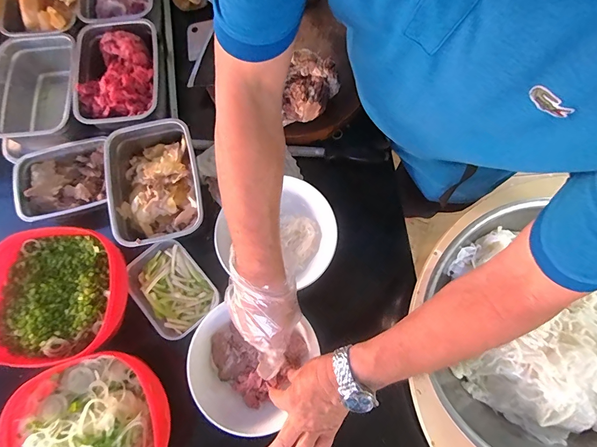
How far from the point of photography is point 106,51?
0.639 m

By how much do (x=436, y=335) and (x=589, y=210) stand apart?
187 mm

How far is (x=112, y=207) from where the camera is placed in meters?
0.552

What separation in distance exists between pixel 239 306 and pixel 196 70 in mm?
479

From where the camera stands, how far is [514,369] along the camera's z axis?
454mm

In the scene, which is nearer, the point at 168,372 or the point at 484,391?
the point at 484,391

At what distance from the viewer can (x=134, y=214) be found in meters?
0.579

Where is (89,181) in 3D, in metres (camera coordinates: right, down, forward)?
(-0.384, -0.077, 0.630)

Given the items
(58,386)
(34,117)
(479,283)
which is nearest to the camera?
(479,283)

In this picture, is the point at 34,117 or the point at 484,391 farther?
the point at 34,117

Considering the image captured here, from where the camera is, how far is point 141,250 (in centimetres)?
57.4

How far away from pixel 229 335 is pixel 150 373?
131 millimetres

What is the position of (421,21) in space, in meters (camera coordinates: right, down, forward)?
(0.086, -0.142, 0.239)

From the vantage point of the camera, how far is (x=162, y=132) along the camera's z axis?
2.010 feet

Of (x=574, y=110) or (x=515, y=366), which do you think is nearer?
(x=574, y=110)

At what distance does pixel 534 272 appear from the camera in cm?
31.3

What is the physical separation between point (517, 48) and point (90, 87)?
665 millimetres

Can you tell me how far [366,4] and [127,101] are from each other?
494 millimetres

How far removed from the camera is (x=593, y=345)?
16.77 inches

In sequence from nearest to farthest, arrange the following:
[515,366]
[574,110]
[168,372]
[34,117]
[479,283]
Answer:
[574,110] < [479,283] < [515,366] < [168,372] < [34,117]

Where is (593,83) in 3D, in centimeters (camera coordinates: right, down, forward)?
(17.2, -8.1, 19.8)

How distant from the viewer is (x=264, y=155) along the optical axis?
1.255 ft

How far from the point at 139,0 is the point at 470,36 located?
2.430ft
